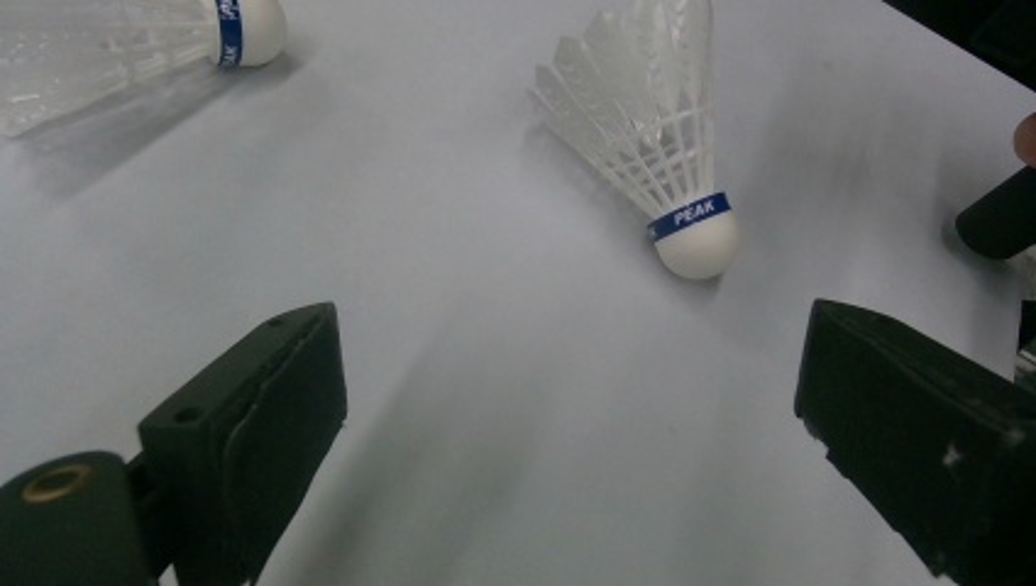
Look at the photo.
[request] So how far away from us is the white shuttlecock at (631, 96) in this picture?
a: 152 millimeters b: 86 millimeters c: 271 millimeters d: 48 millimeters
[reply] a
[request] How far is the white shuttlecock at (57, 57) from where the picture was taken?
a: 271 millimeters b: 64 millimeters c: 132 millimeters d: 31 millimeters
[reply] c
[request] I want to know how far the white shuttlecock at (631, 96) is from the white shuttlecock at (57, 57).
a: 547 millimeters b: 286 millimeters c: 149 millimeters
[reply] c
